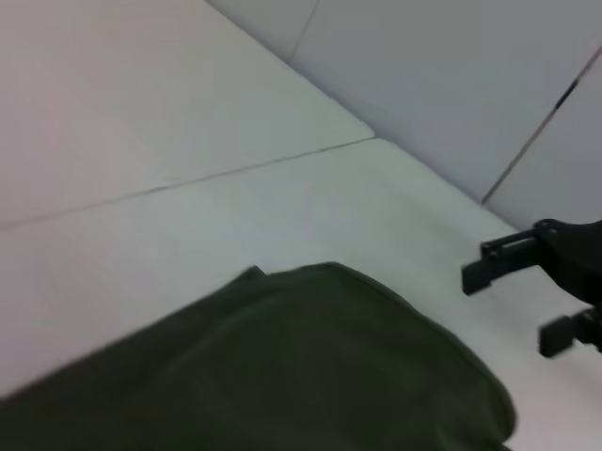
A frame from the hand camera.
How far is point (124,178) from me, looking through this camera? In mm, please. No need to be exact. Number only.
480
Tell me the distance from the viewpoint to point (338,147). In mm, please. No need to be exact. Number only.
755
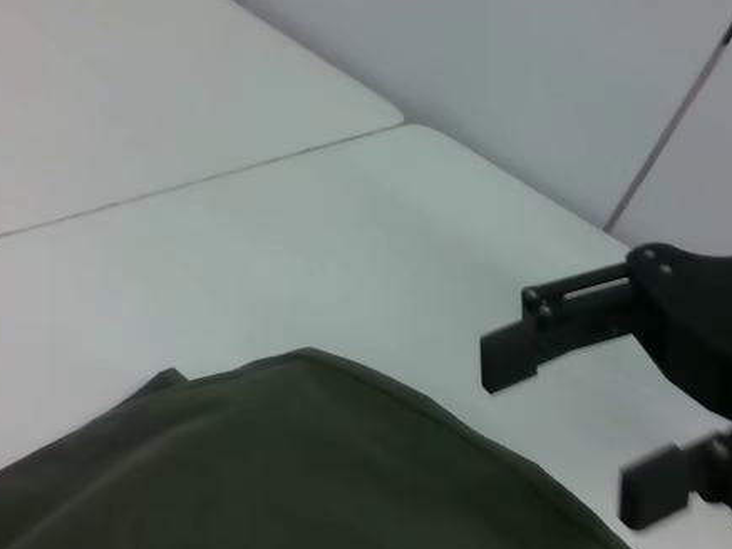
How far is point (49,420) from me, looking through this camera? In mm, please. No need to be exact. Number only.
379
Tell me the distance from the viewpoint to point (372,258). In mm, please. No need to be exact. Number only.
605
